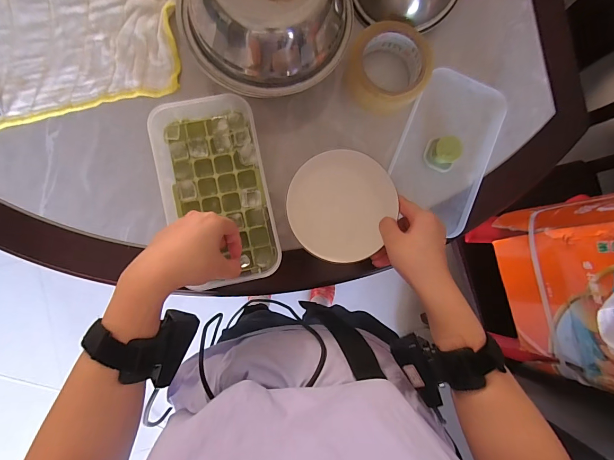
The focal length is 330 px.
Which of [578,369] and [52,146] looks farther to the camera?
[578,369]

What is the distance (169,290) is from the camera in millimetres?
287

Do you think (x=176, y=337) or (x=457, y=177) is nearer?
(x=176, y=337)

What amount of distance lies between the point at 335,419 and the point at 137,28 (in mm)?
499

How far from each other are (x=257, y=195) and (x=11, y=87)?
0.34 m

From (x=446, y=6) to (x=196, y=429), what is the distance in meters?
0.54

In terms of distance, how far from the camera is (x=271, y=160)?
0.44 meters

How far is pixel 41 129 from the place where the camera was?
0.42 meters

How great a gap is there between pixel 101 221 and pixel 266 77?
0.27 m

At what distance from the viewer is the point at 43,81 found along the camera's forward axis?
1.363 feet

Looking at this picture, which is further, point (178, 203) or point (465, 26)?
point (465, 26)

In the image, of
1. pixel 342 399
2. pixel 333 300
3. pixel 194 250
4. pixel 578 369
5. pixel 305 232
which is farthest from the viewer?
pixel 333 300

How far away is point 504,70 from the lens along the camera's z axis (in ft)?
1.54

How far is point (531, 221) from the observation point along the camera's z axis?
645 millimetres

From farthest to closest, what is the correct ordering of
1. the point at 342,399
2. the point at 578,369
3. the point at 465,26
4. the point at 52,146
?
the point at 578,369
the point at 465,26
the point at 52,146
the point at 342,399

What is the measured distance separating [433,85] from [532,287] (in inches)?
18.23

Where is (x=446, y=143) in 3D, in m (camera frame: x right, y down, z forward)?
(0.179, -0.111, 0.424)

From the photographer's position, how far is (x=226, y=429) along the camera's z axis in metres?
0.24

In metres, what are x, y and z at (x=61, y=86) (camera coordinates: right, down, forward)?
(-0.311, -0.182, 0.418)

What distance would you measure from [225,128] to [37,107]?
24.0 cm

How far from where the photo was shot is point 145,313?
0.27 metres

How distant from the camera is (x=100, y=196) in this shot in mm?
422

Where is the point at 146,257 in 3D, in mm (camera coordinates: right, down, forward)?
(-141, 24, 290)
